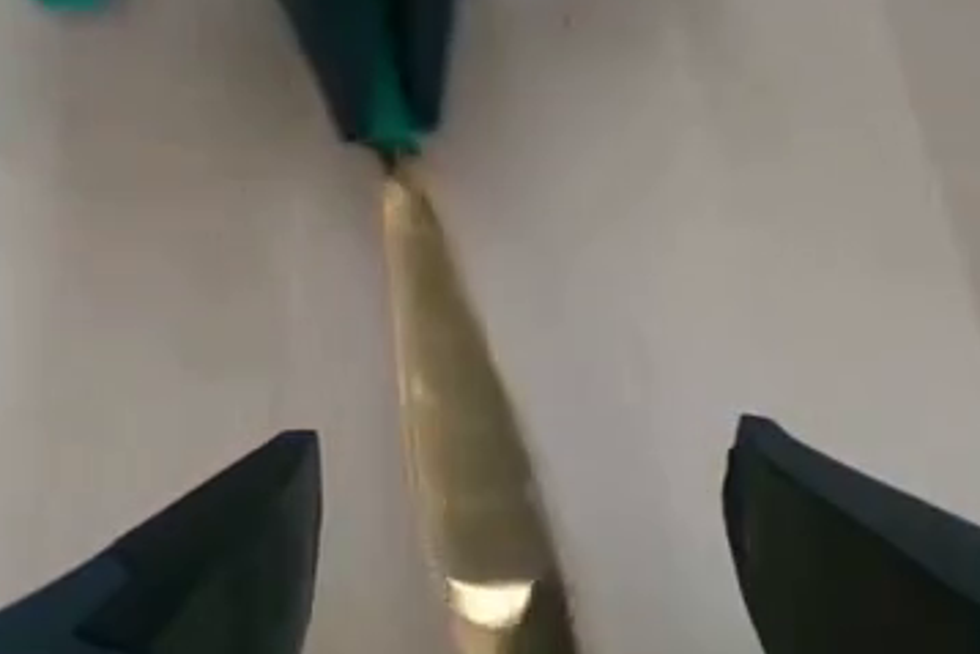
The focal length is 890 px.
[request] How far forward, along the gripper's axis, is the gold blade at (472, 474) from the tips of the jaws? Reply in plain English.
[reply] For the fingertips to be even with the gold blade at (472, 474), the arm must advance 48 millimetres.
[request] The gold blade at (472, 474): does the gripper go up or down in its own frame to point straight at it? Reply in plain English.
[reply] To aim directly at the gold blade at (472, 474), the end effector must shift, in its own frame, down.
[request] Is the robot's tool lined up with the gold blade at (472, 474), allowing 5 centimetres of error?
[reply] yes
